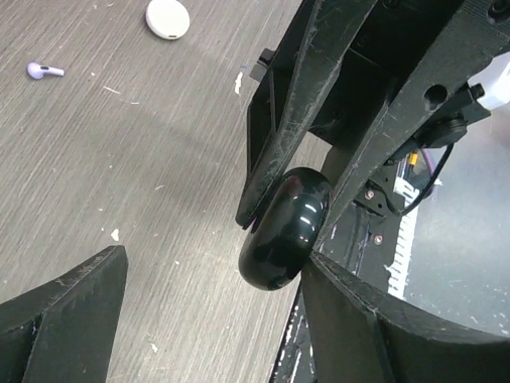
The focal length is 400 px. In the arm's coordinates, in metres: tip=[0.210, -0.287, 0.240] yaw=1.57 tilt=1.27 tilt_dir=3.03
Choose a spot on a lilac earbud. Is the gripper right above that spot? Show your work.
Lilac earbud: pixel (36, 70)
Spot straight below the gripper: (130, 316)
Error right in the picture ≈ -0.110 m
Error up in the picture ≈ 0.220 m
Picture right, in the arm's axes = (cos(yaw), sin(yaw)) = (cos(1.57), sin(1.57)) = (0.001, 1.000)
Picture up, in the arm's axes = (-sin(yaw), cos(yaw)) = (-1.000, 0.001)
Move = error right * picture right + error up * picture up = -0.110 * (0.001, 1.000) + 0.220 * (-1.000, 0.001) = (-0.220, -0.110) m
New position = tip + move = (0.210, -0.287) + (-0.220, -0.110) = (-0.010, -0.397) m
Distance to move = sqrt((-0.220)^2 + (-0.110)^2) = 0.246 m
Lined up (within 0.02 m)? 0.246 >= 0.02, so no
